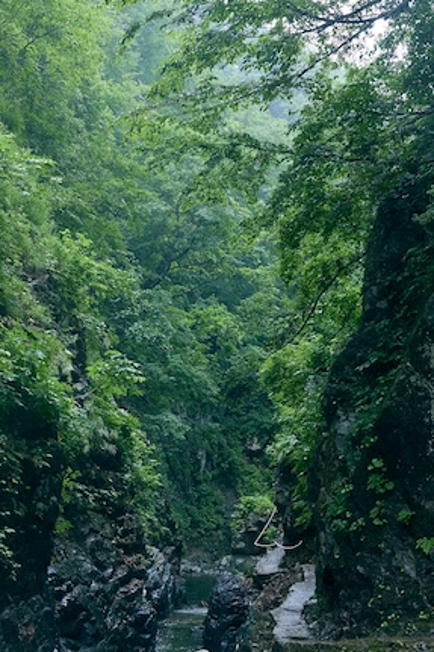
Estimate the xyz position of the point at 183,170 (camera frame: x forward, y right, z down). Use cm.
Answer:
(2908, -136, -628)

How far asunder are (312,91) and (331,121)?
26.0 inches

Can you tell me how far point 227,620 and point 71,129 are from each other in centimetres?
1306

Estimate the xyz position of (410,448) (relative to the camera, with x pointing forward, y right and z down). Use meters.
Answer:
(9.41, 2.55, 1.62)

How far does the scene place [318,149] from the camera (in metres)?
10.8

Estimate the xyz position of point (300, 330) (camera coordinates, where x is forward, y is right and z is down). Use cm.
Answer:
(1290, 149, 9)

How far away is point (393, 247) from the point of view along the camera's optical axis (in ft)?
38.1

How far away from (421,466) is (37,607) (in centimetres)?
567

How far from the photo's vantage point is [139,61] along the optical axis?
33869 millimetres

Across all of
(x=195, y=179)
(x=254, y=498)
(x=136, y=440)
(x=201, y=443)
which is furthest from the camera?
(x=201, y=443)

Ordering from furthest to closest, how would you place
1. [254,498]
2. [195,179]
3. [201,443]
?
[201,443] → [254,498] → [195,179]

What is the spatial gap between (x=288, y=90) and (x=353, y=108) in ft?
3.31

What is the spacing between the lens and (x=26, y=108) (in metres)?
17.7

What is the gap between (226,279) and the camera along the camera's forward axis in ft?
103

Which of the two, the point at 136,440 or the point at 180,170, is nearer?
the point at 136,440

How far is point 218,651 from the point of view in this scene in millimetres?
16414

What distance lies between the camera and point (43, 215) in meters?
13.8

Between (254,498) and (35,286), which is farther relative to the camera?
(254,498)

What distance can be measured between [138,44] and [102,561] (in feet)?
89.5

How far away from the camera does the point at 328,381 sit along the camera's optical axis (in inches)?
467

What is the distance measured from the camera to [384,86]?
1166 centimetres

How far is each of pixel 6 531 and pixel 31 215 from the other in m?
6.51

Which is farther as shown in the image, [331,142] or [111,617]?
[111,617]
